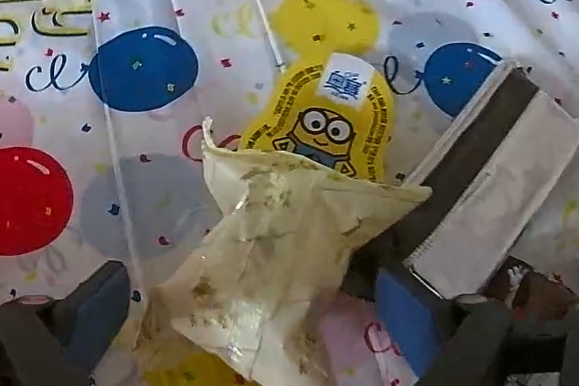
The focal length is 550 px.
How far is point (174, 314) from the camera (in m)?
0.15
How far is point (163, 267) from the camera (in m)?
0.19
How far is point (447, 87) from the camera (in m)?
0.22
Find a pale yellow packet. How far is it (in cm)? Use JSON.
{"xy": [252, 292], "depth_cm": 13.5}
